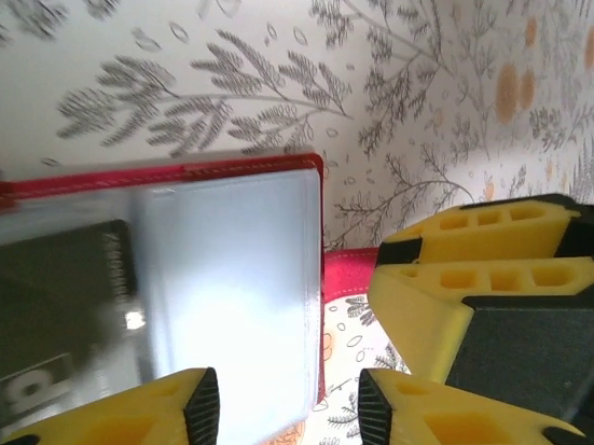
| the spot at <339, 63> camera distance | 6.4 inches. |
| the spot at <208, 144> camera distance | 4.9 inches. |
| the spot at <161, 272> camera distance | 4.4 inches. |
